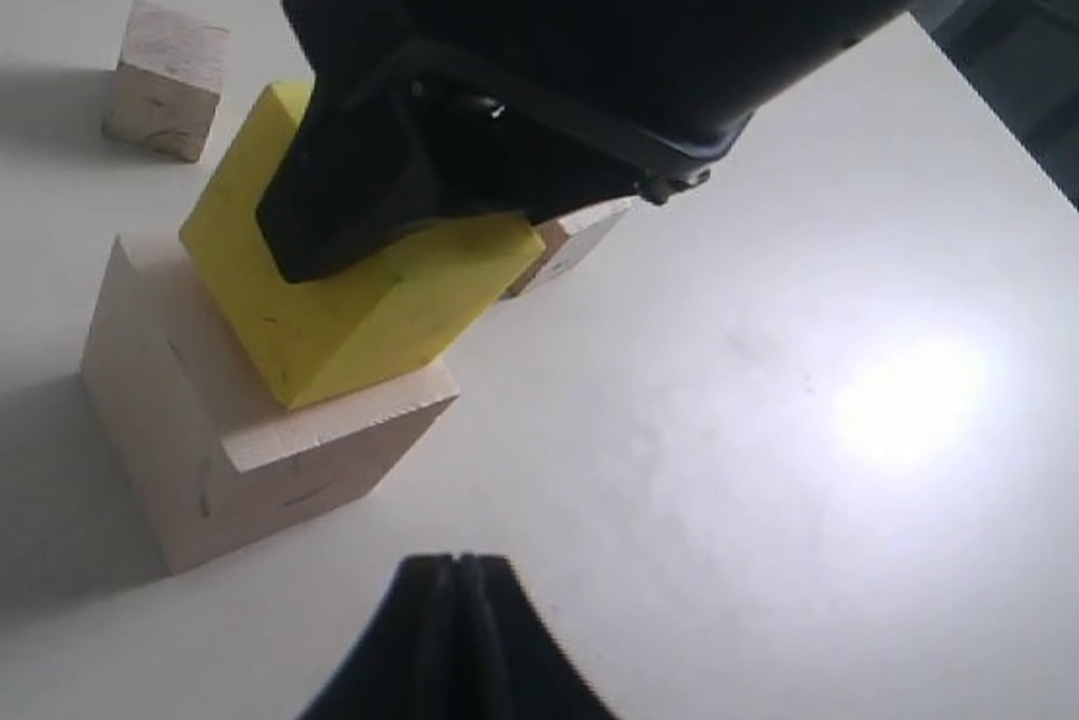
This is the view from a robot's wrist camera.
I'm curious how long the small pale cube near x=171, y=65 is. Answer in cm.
5.3
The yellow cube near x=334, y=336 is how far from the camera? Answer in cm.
22.8
